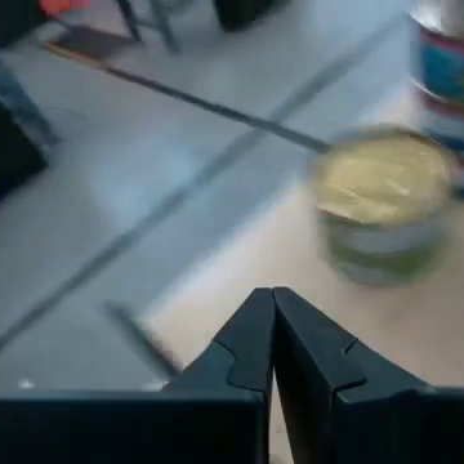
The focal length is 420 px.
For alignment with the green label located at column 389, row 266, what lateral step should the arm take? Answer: 12.8 centimetres to the right, more or less.
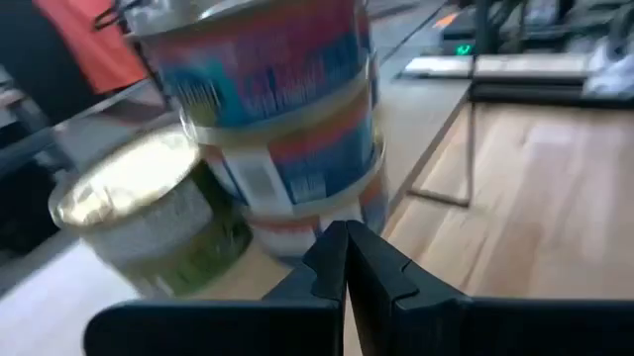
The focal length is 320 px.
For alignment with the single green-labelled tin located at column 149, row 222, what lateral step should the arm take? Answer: 8.8 centimetres to the left, more or less.
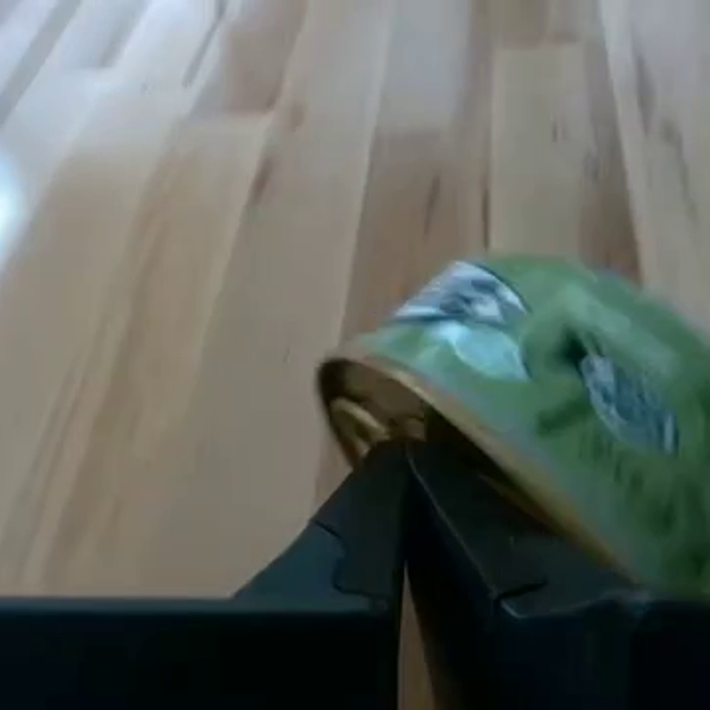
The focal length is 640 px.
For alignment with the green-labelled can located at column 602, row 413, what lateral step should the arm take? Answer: 2.0 centimetres to the right, more or less.
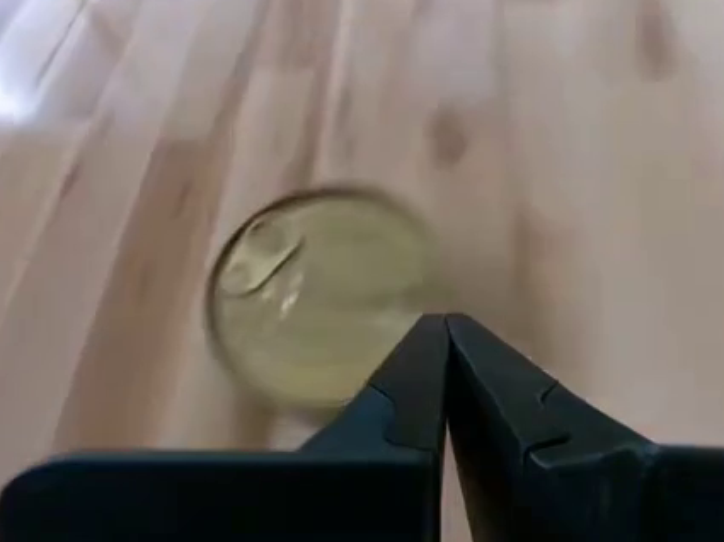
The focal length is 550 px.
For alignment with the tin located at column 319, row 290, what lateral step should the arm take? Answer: 4.4 centimetres to the left, more or less.
